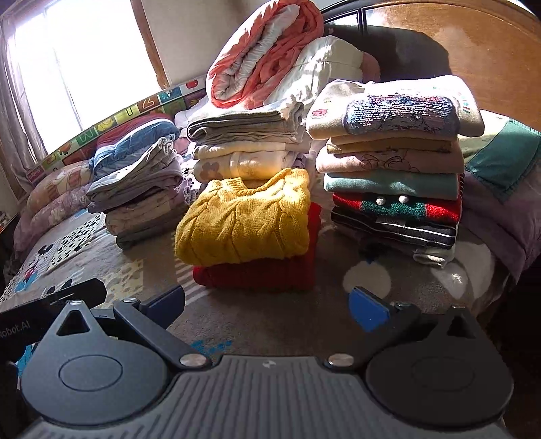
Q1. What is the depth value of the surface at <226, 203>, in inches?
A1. The surface at <226, 203> sits about 12.4 in away.

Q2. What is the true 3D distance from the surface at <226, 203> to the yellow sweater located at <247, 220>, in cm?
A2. About 6.1 cm apart.

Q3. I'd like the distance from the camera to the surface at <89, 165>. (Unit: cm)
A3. Somewhere near 114.5 cm.

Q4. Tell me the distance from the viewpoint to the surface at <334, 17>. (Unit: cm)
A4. That's 73.2 cm.

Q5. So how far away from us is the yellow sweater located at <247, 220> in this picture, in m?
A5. Estimated at 0.268 m.

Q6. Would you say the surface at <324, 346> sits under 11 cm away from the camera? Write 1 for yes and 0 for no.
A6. 0

